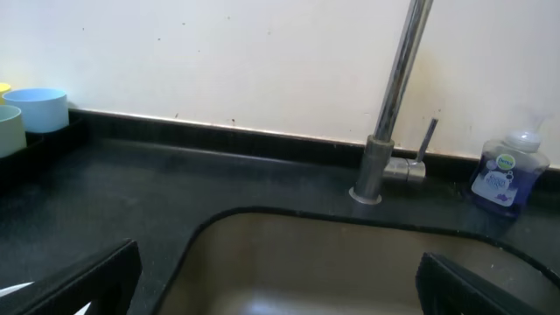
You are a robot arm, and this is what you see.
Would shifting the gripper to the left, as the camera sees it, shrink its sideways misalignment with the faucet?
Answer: no
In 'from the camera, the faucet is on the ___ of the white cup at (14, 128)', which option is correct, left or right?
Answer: right
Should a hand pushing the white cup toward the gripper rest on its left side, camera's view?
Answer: yes
